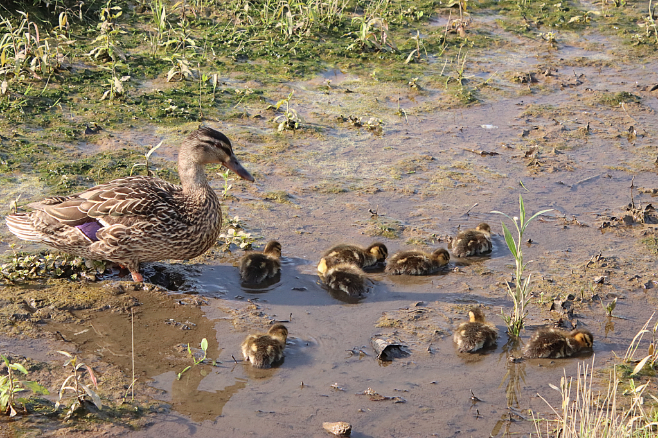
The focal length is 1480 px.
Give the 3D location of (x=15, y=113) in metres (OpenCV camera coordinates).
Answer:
(-3.26, -1.09, 15.45)

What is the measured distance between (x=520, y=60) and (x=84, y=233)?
35.0ft

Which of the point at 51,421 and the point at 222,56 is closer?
the point at 51,421

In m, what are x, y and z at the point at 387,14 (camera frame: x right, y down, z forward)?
(0.86, -2.99, 21.66)

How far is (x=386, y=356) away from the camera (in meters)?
9.66

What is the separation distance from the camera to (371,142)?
15.9 meters

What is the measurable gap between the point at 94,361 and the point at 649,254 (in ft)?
17.0

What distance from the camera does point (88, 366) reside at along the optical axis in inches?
357

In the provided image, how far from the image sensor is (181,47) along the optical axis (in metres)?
18.9

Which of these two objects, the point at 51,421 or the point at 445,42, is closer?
the point at 51,421

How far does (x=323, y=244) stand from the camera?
12.5m

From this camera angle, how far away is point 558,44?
2114 cm

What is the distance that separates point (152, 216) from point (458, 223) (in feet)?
11.4

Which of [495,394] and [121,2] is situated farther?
[121,2]

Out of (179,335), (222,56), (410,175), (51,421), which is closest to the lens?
(51,421)

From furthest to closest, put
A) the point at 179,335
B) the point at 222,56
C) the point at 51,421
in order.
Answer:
the point at 222,56, the point at 179,335, the point at 51,421

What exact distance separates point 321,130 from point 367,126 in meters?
0.57

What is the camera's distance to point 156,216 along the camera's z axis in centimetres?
1080

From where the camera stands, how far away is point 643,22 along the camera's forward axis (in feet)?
73.5

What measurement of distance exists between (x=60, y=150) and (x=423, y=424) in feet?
23.1

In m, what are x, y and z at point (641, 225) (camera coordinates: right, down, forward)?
(2.76, 0.05, 13.12)

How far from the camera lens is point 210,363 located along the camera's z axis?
371 inches

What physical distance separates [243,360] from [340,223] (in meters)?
3.81
